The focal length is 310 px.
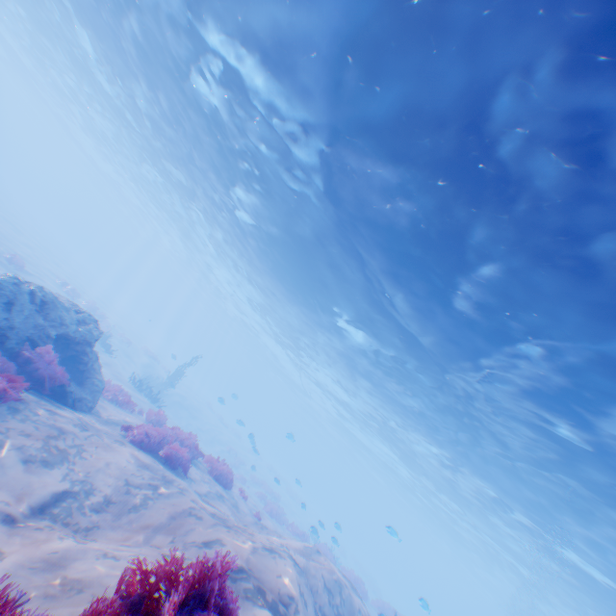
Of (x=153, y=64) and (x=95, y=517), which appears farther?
(x=153, y=64)

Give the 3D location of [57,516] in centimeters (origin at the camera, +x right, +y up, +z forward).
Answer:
(-423, -351, 519)

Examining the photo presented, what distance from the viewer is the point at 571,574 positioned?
22.3 metres

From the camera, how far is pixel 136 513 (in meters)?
6.16

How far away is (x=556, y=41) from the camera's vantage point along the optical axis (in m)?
5.61

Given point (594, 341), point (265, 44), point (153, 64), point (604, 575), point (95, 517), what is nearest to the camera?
point (95, 517)

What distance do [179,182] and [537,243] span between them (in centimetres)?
2714

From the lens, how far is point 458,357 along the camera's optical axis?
1440cm

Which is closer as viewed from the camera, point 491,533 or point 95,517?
point 95,517

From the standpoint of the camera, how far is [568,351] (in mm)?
9859

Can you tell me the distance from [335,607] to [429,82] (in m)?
13.1

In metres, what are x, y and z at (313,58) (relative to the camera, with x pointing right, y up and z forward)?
(0.16, 7.62, 9.40)

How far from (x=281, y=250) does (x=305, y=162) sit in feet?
27.8

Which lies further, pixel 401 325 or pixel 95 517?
pixel 401 325

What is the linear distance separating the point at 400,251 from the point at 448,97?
18.6ft

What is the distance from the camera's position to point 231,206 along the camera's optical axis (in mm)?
22047

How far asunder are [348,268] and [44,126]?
303ft

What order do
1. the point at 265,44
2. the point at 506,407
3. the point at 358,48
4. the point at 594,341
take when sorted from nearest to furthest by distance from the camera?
the point at 358,48 < the point at 594,341 < the point at 265,44 < the point at 506,407

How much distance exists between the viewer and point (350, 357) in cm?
2533

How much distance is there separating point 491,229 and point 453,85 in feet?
12.9

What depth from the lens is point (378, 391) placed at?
26.0 meters

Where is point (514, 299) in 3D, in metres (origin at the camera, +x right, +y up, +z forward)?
(6.71, 0.27, 10.01)

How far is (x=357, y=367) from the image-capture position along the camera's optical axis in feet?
84.4
